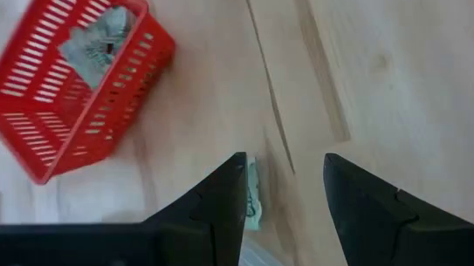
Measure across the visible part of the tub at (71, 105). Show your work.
True span ≈ 11.8 cm
Opposite edges: (9, 40), (134, 119)
Span in pixels = sqrt((134 - 9)^2 + (119 - 40)^2) = 148 px
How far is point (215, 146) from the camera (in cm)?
22.1
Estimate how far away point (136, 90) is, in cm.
22.9
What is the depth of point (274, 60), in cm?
21.3
